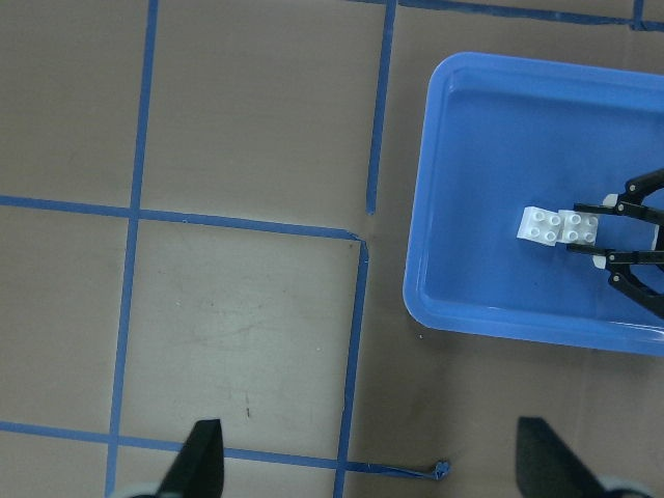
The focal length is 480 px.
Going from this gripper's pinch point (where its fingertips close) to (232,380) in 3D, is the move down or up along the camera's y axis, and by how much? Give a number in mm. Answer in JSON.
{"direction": "down", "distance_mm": 79}

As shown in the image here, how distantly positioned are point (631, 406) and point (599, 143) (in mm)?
271

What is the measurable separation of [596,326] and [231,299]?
14.57 inches

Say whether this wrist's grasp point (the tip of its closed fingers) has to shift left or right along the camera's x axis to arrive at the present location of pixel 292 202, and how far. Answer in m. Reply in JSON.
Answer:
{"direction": "left", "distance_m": 0.058}

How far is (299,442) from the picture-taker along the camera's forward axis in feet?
1.65

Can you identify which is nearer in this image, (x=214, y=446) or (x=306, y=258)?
(x=214, y=446)

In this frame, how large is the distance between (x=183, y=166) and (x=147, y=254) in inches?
3.88

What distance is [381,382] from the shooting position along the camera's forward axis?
0.50 m

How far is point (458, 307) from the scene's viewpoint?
487 millimetres

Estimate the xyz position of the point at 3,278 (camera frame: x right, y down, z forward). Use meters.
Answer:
(-0.350, 0.032, 0.502)

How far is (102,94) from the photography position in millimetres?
494

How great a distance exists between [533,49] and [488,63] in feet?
0.22

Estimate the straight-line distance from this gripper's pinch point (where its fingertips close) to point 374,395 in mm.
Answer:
351

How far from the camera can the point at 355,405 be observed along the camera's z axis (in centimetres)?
49.9

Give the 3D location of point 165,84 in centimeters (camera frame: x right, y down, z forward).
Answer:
(-17.6, -16.8, 49.3)

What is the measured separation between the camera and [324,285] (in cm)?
49.5

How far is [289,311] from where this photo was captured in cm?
49.7

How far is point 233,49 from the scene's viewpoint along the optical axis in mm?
490

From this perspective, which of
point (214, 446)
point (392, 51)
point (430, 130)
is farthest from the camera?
point (392, 51)

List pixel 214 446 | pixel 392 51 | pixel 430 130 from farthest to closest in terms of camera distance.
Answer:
pixel 392 51 > pixel 430 130 > pixel 214 446

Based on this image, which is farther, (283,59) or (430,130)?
(283,59)

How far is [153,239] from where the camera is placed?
19.61 inches

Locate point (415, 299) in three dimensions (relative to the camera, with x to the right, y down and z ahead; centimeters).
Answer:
(7.6, 4.9, 46.2)

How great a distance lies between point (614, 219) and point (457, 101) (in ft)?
0.66

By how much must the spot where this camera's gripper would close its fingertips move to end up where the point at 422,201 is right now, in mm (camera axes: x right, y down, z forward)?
(70, -103, 297)

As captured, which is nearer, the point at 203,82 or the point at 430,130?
the point at 430,130

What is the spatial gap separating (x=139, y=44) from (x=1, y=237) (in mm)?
248
